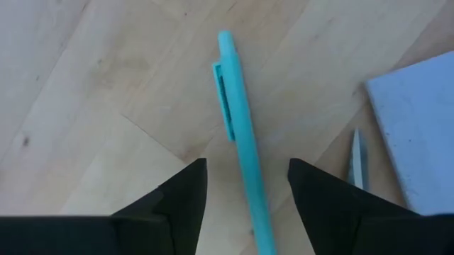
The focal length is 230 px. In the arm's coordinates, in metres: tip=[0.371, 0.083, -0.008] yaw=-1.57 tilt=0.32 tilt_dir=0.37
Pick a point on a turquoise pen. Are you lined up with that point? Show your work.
Turquoise pen: pixel (240, 134)
Spot straight below the gripper: (249, 169)
Offset right in the picture ≈ -0.004 m
Offset up in the picture ≈ 0.017 m
Picture right, in the arm's axes = (cos(yaw), sin(yaw)) = (cos(-1.57), sin(-1.57)) = (0.001, -1.000)
Picture up, in the arm's axes = (-sin(yaw), cos(yaw)) = (1.000, 0.001)
Move = offset right × picture right + offset up × picture up = -0.004 × (0.001, -1.000) + 0.017 × (1.000, 0.001) = (0.017, 0.004) m
Target = tip + move = (0.371, 0.083) + (0.017, 0.004) = (0.388, 0.087) m
Length of the move = √(0.017² + 0.004²) = 0.017 m
Lined up (within 0.02 m)? 0.017 < 0.02, so yes
